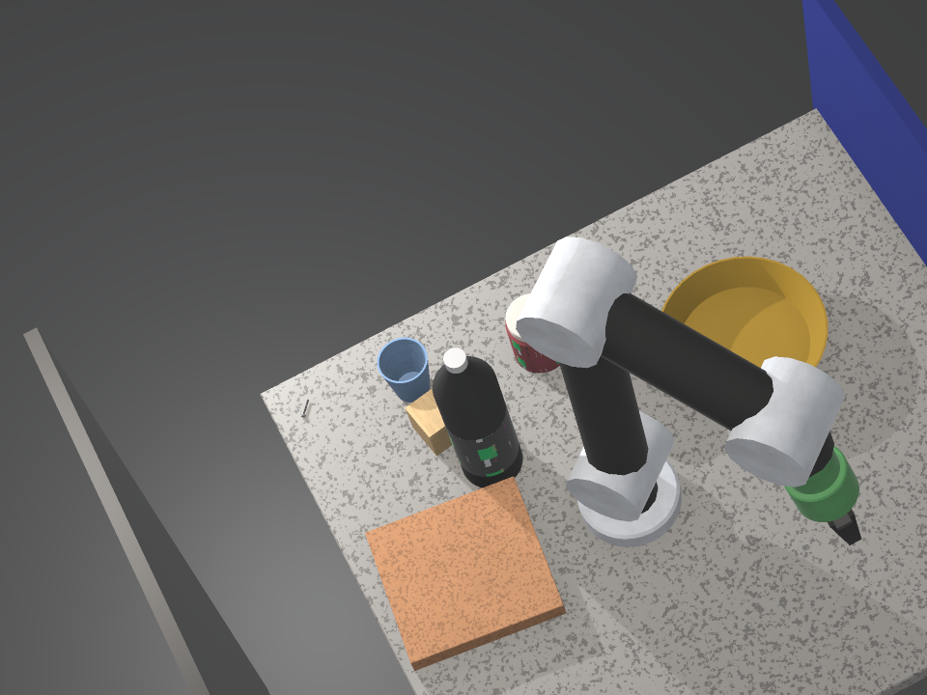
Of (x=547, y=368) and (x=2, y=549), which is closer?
(x=547, y=368)

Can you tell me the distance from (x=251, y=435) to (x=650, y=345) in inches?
72.91

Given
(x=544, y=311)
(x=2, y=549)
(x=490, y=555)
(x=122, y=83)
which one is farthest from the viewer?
(x=122, y=83)

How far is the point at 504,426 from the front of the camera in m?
3.692

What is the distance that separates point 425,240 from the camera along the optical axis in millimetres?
5109

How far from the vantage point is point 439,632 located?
3687mm

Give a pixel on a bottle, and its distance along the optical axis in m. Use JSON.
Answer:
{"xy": [476, 419], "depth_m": 3.623}

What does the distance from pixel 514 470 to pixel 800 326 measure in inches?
17.91

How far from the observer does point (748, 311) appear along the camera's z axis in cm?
386.8

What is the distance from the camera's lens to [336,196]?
518.9 cm

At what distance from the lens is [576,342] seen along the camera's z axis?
322.0 centimetres

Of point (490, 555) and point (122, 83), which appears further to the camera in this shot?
point (122, 83)

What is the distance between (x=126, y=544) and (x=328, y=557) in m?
1.437

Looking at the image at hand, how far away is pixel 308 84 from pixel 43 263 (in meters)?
0.622

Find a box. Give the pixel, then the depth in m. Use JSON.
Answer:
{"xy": [464, 573], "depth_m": 3.722}

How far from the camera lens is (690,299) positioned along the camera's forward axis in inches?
152.63

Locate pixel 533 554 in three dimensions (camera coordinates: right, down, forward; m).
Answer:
(0.096, 0.283, 3.718)

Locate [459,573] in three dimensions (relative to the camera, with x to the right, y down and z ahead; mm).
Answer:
(-6, 310, 3723)

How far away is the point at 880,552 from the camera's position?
3.665 metres
